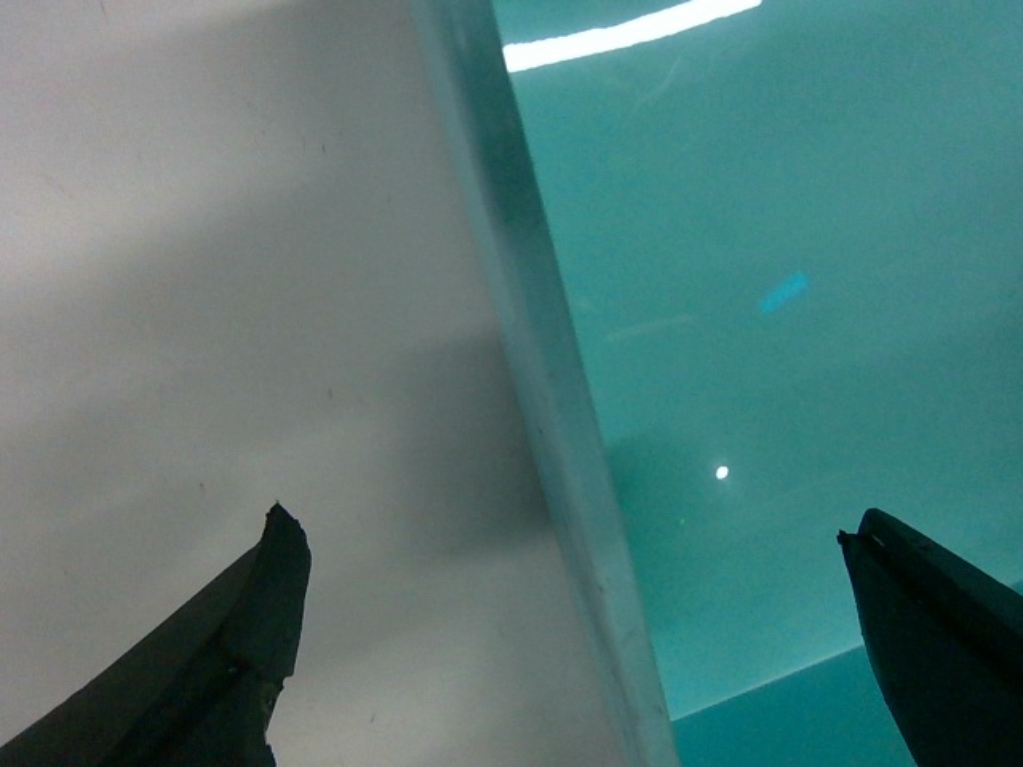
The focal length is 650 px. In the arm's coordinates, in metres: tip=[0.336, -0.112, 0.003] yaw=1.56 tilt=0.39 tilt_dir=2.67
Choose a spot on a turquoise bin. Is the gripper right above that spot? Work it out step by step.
Turquoise bin: at (747, 206)
Where the gripper would land: (518, 444)
Gap right in the picture ≈ 0.055 m
Gap up in the picture ≈ 0.056 m
Picture right, in the arm's axes = (cos(yaw), sin(yaw)) = (cos(1.56), sin(1.56)) = (0.011, 1.000)
Picture up, in the arm's axes = (-sin(yaw), cos(yaw)) = (-1.000, 0.011)
Move = gap right · picture right + gap up · picture up = 0.055 · (0.011, 1.000) + 0.056 · (-1.000, 0.011) = (-0.055, 0.056) m
Target = tip + move = (0.336, -0.112) + (-0.055, 0.056) = (0.281, -0.056) m
Distance to move = √((-0.055)² + 0.056²) = 0.078 m
Lined up (within 0.02 m)? 0.078 ≥ 0.02, so no
